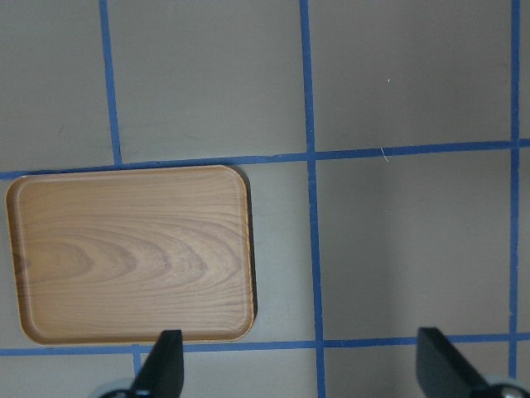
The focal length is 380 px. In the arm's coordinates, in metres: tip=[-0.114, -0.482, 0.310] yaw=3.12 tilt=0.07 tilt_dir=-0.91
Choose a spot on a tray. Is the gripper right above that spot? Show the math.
Tray: at (127, 256)
Going straight down, the gripper lands at: (291, 231)
Gap right in the picture ≈ -0.212 m
Gap up in the picture ≈ -0.030 m
Picture right, in the arm's axes = (cos(yaw), sin(yaw)) = (cos(3.12), sin(3.12)) = (-1.000, 0.022)
Picture up, in the arm's axes = (-sin(yaw), cos(yaw)) = (-0.022, -1.000)
Move = gap right · picture right + gap up · picture up = -0.212 · (-1.000, 0.022) + (-0.030) · (-0.022, -1.000) = (0.213, 0.025) m
Target = tip + move = (-0.114, -0.482) + (0.213, 0.025) = (0.099, -0.457) m
Distance to move = √(0.213² + 0.025²) = 0.214 m
Lined up (within 0.02 m)? 0.214 ≥ 0.02, so no
